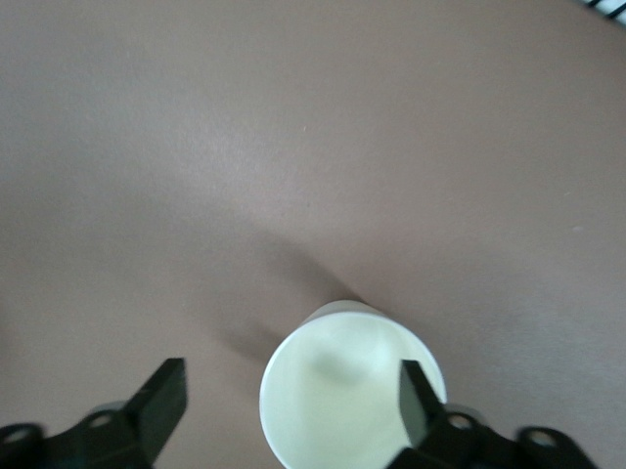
Locate the cup with one point.
(337, 391)
